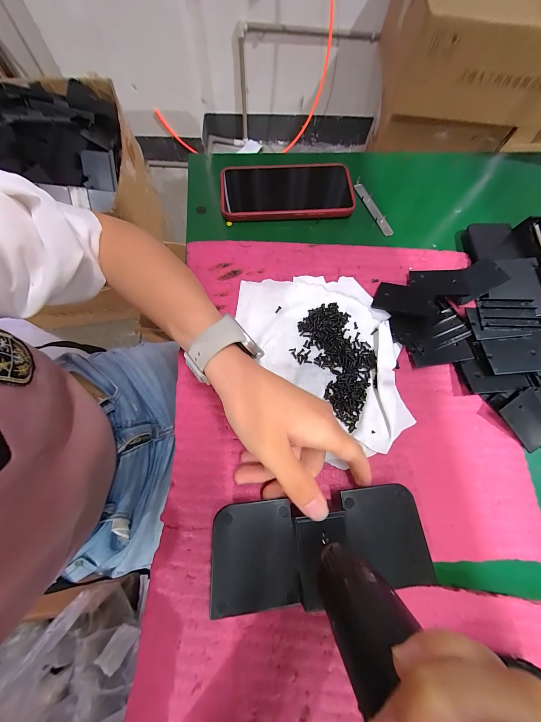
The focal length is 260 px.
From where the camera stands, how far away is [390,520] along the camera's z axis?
0.197 meters

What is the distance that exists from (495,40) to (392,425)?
1163mm

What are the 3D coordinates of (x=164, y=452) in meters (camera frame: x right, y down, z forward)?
(-0.170, 0.147, 0.417)

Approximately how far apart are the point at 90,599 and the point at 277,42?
186.3cm

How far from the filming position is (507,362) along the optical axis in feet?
0.815

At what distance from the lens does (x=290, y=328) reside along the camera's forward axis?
26.8cm

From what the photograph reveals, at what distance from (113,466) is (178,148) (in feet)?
5.049

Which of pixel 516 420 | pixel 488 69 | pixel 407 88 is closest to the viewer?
pixel 516 420

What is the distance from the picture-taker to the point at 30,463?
209 millimetres

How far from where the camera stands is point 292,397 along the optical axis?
182 mm

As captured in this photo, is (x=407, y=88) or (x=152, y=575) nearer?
(x=152, y=575)

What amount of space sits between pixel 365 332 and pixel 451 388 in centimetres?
10.0

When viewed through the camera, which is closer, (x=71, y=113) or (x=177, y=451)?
(x=177, y=451)

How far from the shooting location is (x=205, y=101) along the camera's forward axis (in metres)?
1.221

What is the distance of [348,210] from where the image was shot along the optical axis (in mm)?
317

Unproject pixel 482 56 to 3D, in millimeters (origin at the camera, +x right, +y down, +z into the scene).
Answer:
(611, -878, 749)

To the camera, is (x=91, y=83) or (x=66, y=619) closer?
(x=66, y=619)

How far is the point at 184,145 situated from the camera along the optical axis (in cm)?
129.3

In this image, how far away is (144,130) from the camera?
1195 millimetres

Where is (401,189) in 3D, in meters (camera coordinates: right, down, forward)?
(0.213, -0.281, 0.424)

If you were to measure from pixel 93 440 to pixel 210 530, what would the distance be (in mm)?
205

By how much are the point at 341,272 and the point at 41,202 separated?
0.270m

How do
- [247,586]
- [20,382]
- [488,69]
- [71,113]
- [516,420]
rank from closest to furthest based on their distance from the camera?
1. [247,586]
2. [20,382]
3. [516,420]
4. [71,113]
5. [488,69]
